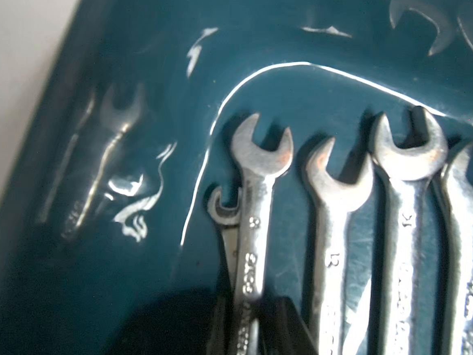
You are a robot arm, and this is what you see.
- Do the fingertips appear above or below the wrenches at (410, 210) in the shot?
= below
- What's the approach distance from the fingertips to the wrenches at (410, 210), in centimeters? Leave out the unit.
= 2.0
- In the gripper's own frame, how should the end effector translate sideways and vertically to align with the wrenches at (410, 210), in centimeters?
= right by 5.9, up by 2.4
